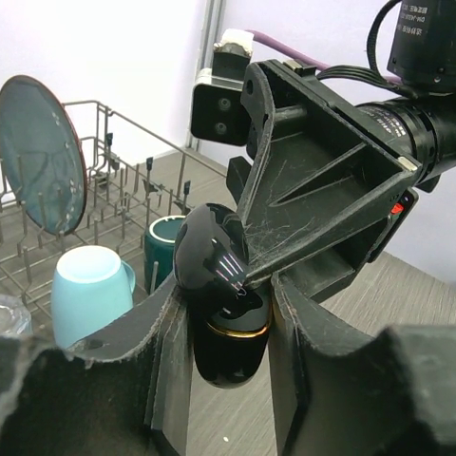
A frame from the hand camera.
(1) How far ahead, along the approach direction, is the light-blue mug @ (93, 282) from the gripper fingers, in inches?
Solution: 3.8 inches.
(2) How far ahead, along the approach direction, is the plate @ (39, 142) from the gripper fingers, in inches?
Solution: 12.2 inches.
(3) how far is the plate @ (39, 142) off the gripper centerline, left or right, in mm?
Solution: Left by 250 millimeters.
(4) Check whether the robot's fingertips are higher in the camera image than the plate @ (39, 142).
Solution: No.
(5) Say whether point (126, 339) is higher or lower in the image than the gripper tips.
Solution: Lower.
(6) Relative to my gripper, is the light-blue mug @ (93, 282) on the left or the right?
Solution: Left.
